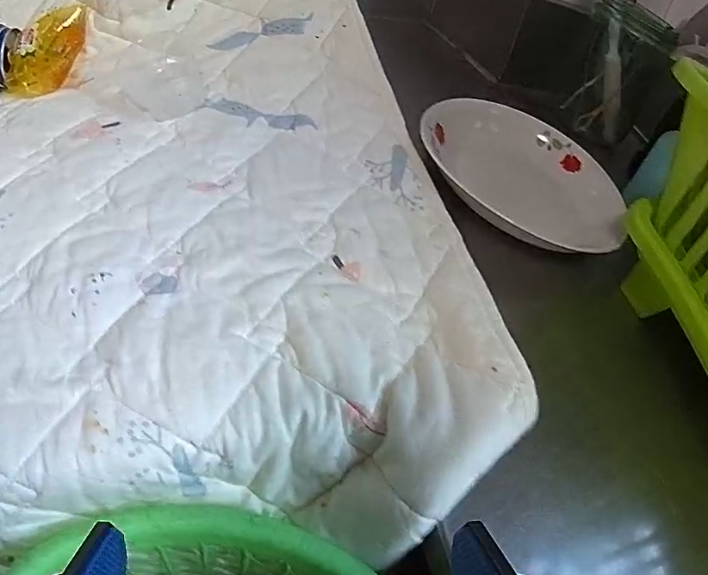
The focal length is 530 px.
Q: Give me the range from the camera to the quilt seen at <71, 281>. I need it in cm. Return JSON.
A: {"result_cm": 26.3}
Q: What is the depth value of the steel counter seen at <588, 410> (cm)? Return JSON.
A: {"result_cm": 30.1}
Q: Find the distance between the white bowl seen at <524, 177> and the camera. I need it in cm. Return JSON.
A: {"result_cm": 43.6}
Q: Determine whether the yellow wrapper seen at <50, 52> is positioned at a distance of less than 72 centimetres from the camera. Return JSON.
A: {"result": true}
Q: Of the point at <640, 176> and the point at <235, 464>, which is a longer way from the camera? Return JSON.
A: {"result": "point at <640, 176>"}
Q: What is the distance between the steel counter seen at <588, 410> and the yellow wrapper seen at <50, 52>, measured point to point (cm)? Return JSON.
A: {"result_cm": 50.1}
